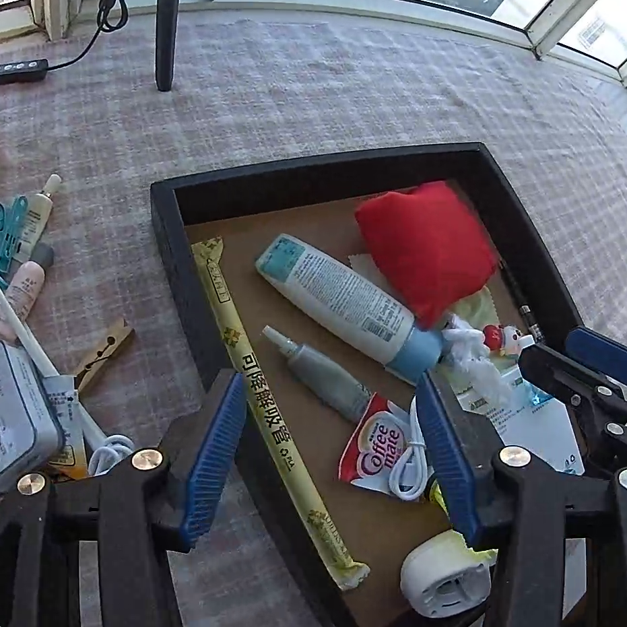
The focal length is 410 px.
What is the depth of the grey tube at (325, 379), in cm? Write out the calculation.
True size ~ 8.6 cm
Opposite edges: (264, 327), (364, 412)
Apparent size = sqrt((364 - 264)**2 + (412 - 327)**2) = 131 px
Depth = focal length * true size / apparent size = 410 * 8.6 / 131 = 26.9 cm
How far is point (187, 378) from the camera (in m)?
0.239
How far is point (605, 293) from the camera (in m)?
0.453
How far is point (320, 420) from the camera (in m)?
0.256
